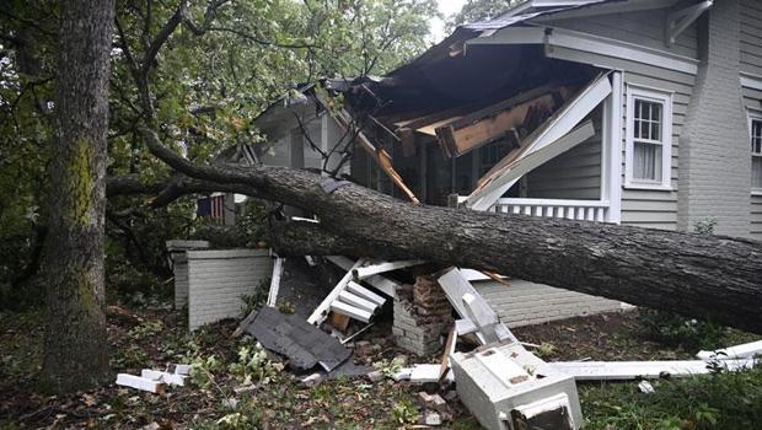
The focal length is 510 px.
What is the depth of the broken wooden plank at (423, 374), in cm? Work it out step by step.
Endpoints: (410, 373), (440, 374)
Real size ≈ 27.1 cm
Size in the image = √((440 - 410)² + (374 - 373)²) = 30 px
Depth = focal length · real size / size in the image = 510 · 27.1 / 30 = 460.7 cm
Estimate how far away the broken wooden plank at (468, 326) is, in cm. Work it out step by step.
Endpoints: (455, 328), (478, 328)
Real size ≈ 23.9 cm
Size in the image = 478 - 455 = 23 px
Depth = focal length · real size / size in the image = 510 · 23.9 / 23 = 530.0 cm
